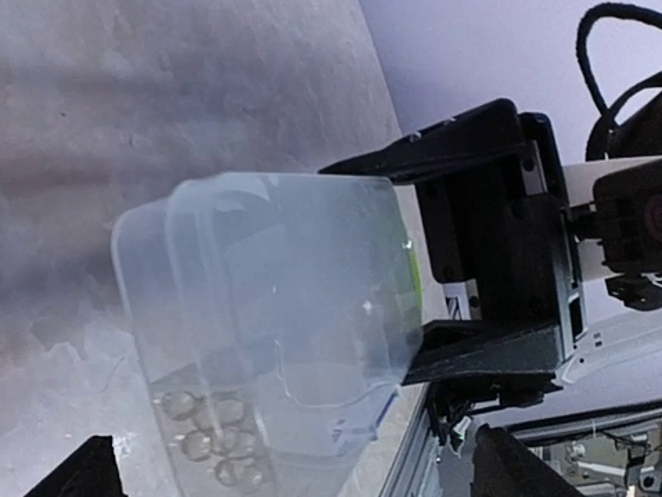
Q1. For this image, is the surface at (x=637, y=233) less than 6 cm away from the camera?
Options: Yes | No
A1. No

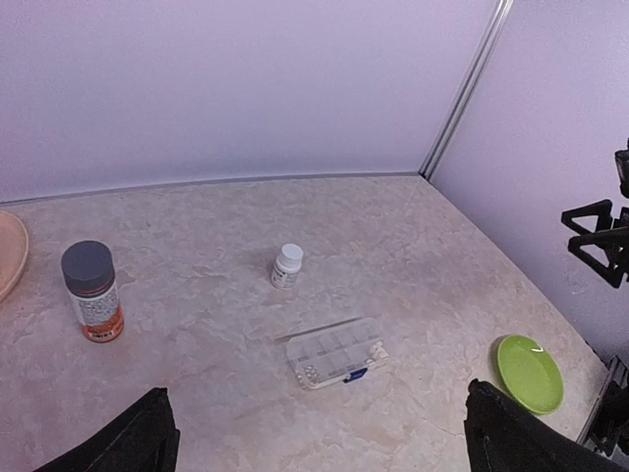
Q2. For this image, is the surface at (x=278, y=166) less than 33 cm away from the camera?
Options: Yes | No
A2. No

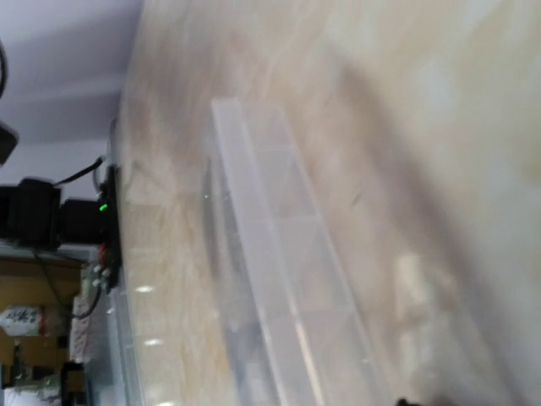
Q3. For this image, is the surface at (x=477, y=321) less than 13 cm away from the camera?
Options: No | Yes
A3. Yes

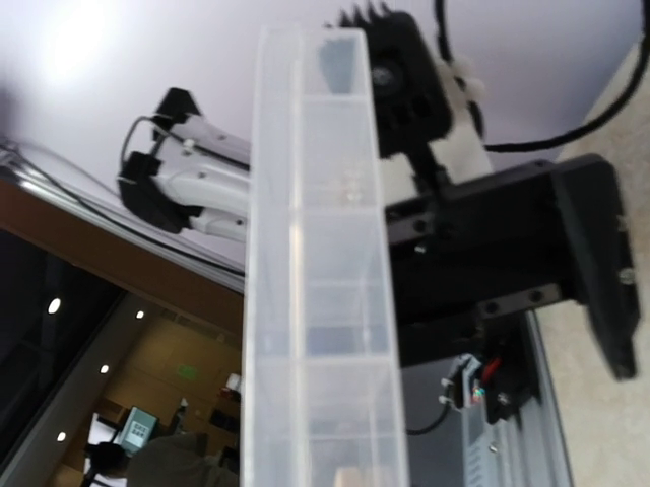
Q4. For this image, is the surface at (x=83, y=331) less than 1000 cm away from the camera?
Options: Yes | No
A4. Yes

